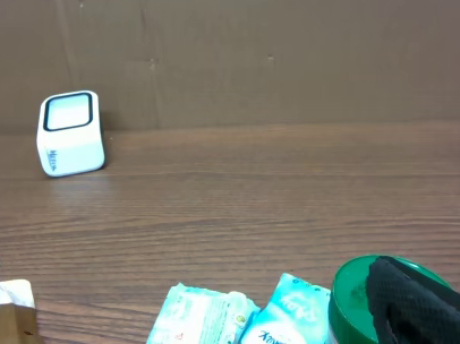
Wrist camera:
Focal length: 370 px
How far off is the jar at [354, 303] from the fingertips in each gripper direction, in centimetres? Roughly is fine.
right: 8 cm, down: 8 cm, forward: 6 cm

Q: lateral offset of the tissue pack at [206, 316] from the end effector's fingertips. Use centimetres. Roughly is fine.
right: 1 cm

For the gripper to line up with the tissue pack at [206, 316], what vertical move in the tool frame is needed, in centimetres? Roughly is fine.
down: 16 cm

